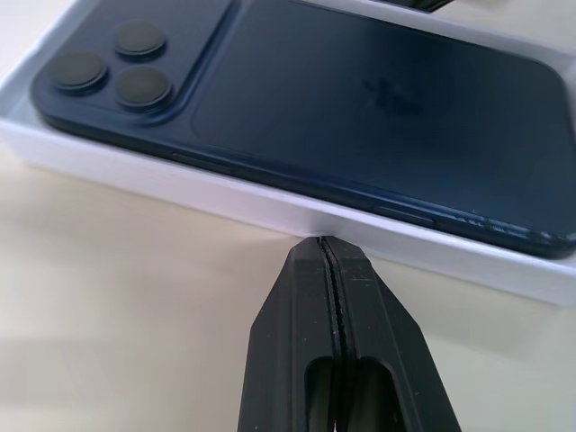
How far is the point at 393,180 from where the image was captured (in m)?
0.087

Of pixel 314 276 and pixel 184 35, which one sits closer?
pixel 314 276

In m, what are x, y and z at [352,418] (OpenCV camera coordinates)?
(0.011, 0.035, 0.061)

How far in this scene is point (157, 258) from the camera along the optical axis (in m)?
0.100

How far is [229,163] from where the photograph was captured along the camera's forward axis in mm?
89

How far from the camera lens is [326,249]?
0.085 metres

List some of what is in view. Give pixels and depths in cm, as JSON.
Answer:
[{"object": "white box", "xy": [181, 184], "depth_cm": 9.6}]

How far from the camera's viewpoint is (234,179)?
9.1cm

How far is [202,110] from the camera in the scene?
9.6cm

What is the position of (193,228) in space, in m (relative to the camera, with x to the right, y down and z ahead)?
(-0.028, 0.003, 0.105)

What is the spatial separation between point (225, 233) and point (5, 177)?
2.81 inches

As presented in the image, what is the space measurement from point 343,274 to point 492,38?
0.384 feet

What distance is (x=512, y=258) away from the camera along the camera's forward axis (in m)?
0.087

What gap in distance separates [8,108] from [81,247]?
0.147ft

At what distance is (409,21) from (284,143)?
0.078 meters

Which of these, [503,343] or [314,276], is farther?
[503,343]

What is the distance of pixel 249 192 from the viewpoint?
0.090m
